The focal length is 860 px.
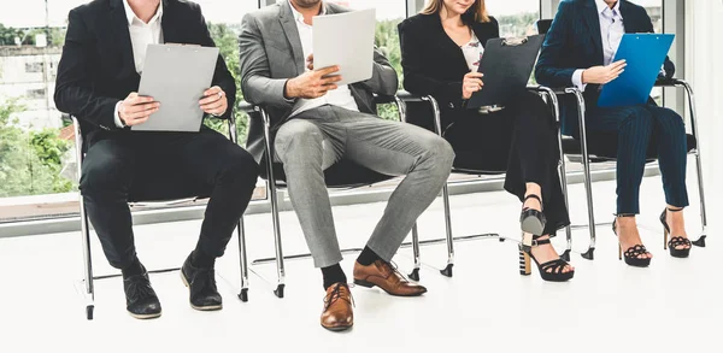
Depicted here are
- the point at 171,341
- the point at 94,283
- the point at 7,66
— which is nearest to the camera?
the point at 171,341

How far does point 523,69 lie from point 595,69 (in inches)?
13.7

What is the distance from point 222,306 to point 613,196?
287cm

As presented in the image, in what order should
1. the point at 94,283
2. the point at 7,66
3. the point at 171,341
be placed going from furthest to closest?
the point at 7,66 > the point at 94,283 > the point at 171,341

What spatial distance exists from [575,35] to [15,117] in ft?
8.83

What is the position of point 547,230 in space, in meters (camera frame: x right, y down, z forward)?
(0.64, 0.19, 2.94)

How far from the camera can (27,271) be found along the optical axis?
3.46 meters

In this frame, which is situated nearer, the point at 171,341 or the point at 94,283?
the point at 171,341

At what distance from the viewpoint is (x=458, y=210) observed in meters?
4.66

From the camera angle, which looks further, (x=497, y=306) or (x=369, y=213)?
(x=369, y=213)

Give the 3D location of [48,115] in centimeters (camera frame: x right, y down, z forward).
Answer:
(-156, -31, 429)

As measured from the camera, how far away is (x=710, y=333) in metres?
2.35

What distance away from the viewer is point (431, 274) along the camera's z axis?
311 centimetres

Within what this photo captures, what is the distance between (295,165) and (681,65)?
12.2ft

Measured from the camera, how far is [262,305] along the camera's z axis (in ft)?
9.10

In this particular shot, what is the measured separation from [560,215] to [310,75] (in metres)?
1.01

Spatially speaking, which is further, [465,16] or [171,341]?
[465,16]

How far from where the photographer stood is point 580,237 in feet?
12.1

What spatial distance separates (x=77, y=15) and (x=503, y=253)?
5.99 feet

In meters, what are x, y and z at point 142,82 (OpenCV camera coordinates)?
(-0.63, -0.27, 2.46)

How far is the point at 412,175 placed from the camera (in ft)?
9.01

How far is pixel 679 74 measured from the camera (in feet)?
18.0

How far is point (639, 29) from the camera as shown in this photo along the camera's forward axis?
11.3ft
